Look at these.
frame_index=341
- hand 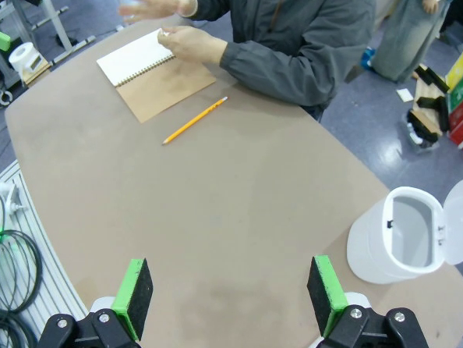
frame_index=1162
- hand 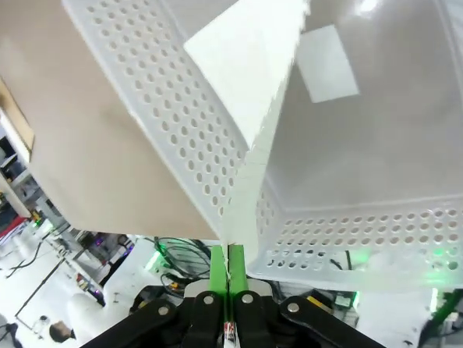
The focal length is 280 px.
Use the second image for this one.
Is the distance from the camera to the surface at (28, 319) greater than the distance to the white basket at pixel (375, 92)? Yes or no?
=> Yes.
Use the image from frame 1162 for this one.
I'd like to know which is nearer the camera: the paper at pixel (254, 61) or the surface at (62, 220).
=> The paper at pixel (254, 61).
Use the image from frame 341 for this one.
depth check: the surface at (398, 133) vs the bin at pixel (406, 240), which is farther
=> The surface at (398, 133).
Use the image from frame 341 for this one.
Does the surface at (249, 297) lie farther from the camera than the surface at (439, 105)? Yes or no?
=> No.
